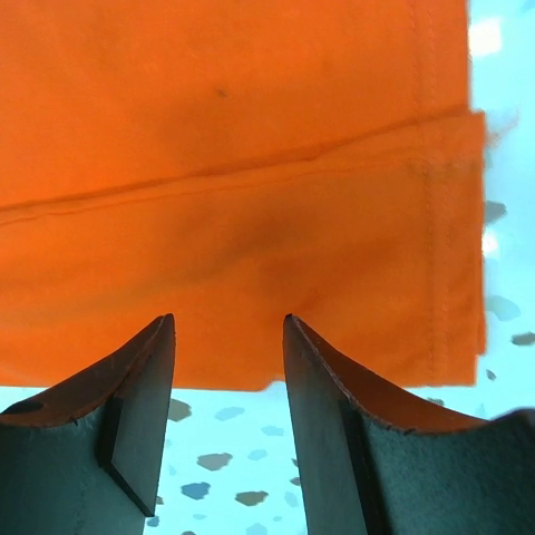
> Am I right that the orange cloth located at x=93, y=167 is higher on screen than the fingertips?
yes
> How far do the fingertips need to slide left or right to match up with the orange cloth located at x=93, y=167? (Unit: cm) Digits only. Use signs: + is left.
6
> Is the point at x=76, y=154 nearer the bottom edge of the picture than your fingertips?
no
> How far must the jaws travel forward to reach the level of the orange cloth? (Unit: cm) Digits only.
8
